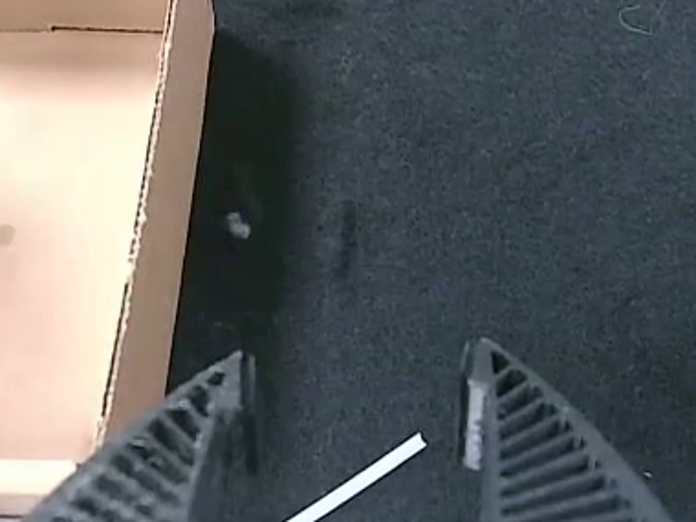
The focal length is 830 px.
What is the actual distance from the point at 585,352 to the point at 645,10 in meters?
0.109

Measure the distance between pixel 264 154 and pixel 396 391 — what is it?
0.077 m

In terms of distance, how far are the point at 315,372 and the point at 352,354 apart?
0.010 m

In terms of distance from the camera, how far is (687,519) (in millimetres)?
194

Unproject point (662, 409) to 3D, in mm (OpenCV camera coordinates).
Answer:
(76, 36, 204)

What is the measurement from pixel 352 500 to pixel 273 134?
0.341 ft

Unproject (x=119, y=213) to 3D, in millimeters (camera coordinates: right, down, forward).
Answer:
(-63, -13, 227)

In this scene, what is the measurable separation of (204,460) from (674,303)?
0.148 m

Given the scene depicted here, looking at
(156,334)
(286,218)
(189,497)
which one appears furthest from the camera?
(286,218)

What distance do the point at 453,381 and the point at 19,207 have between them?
0.419ft

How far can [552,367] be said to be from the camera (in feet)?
0.685

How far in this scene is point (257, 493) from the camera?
0.652ft

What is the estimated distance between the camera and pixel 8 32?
0.251 metres

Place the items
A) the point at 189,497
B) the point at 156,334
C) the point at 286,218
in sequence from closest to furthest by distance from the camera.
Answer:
the point at 189,497 → the point at 156,334 → the point at 286,218

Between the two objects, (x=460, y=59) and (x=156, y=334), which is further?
(x=460, y=59)

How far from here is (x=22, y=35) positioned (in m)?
0.251

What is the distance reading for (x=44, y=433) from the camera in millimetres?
205

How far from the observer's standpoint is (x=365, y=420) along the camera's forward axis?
20.5 cm

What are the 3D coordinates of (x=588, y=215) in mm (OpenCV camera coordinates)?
(64, -12, 224)

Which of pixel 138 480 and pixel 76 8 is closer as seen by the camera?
pixel 138 480

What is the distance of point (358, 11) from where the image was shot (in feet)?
0.831

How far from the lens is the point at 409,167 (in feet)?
0.761
